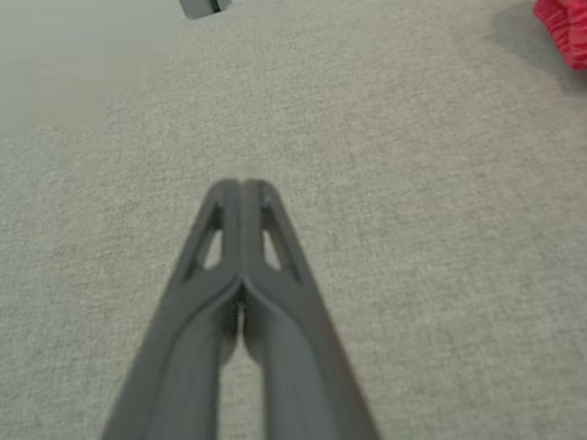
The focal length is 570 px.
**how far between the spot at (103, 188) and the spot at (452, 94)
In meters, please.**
about 0.168 m

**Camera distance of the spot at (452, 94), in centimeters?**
about 25.0 cm

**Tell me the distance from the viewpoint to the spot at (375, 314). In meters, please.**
about 0.186 m

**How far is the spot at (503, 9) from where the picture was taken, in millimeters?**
about 289 mm

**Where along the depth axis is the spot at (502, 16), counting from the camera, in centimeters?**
about 28.5 cm

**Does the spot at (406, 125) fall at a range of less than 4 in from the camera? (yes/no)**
no

